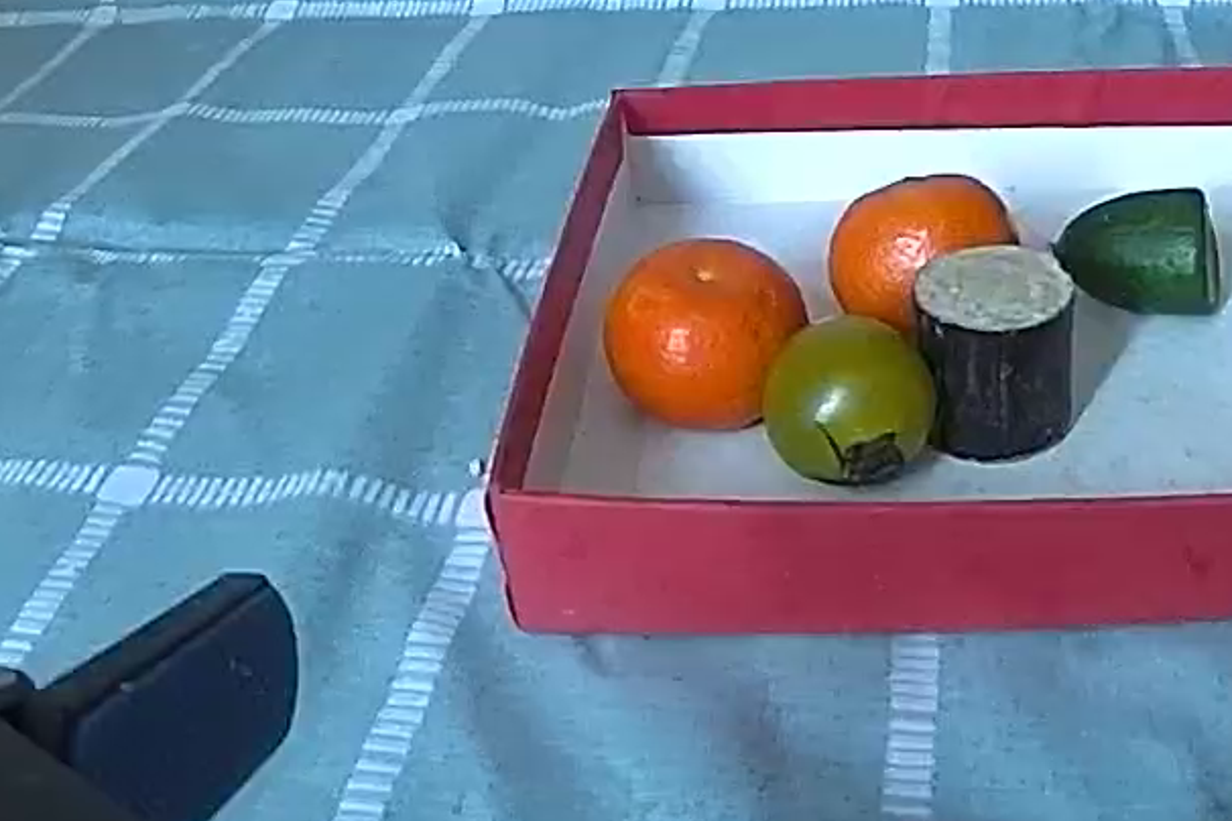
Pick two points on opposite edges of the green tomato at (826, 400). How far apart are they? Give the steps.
Physical size ≈ 3.4 cm
Opposite edges: (765, 400), (934, 400)
Size in the image = 934 - 765 = 169 px
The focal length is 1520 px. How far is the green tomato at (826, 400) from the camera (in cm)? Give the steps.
Distance = focal length × physical size / size in the image = 1520 × 3.4 / 169 = 30.6 cm
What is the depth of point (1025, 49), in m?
0.539
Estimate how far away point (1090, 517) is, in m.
0.253
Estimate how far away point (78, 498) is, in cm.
31.5
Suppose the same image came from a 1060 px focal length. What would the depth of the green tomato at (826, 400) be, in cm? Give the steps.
Distance = focal length × physical size / size in the image = 1060 × 3.4 / 169 = 21.3 cm
